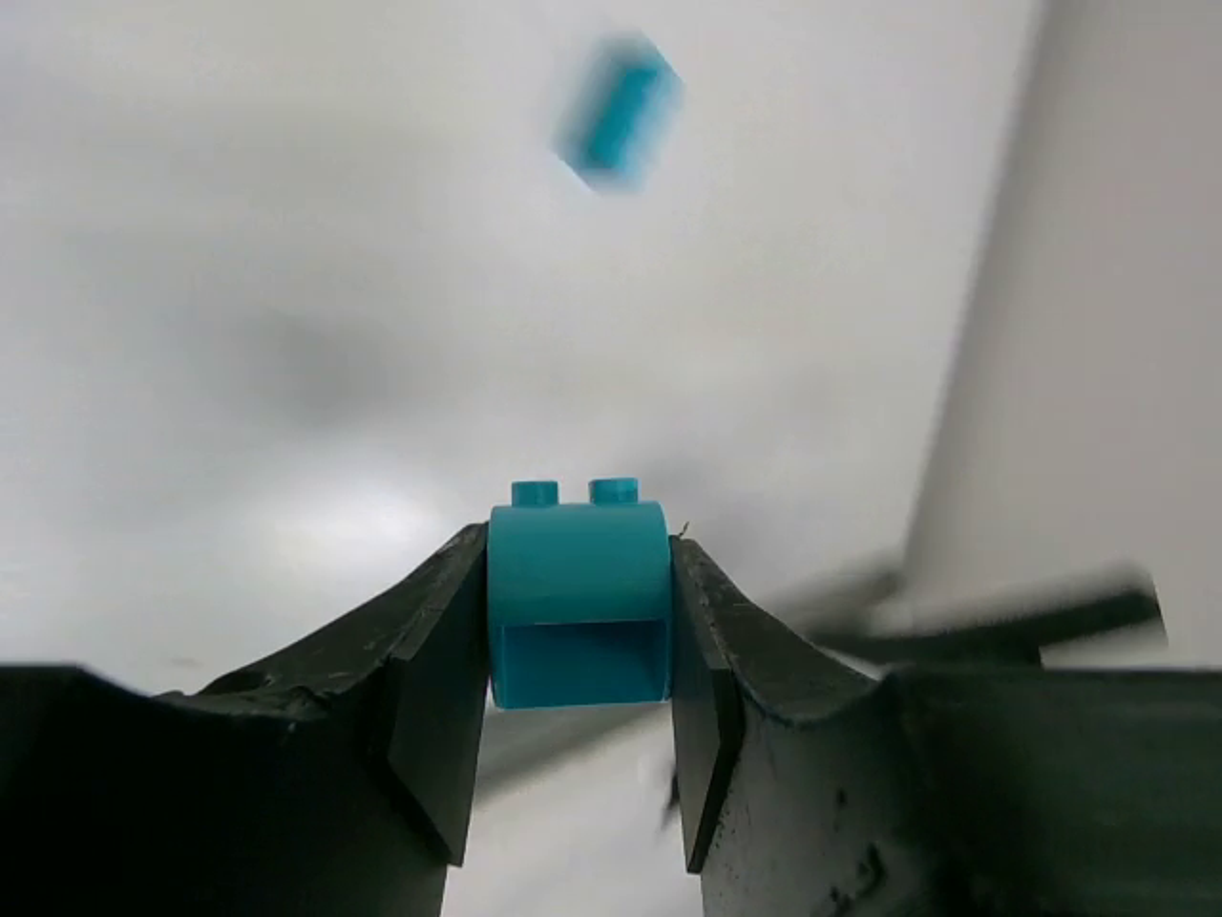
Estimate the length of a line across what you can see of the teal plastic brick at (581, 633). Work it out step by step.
True size ≈ 3.6 cm
Edge pixels: (576, 505), (584, 705)
Apparent size = √((584 - 576)² + (705 - 505)²) = 200 px
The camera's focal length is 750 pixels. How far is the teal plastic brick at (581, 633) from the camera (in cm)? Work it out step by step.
Distance from the camera = focal length × true size / apparent size = 750 × 3.6 / 200 = 13.5 cm
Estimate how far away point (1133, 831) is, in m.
0.029
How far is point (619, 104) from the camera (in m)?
0.393
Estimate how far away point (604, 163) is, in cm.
39.8
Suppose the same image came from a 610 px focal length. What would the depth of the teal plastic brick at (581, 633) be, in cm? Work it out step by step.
Distance from the camera = focal length × true size / apparent size = 610 × 3.6 / 200 = 11.0 cm
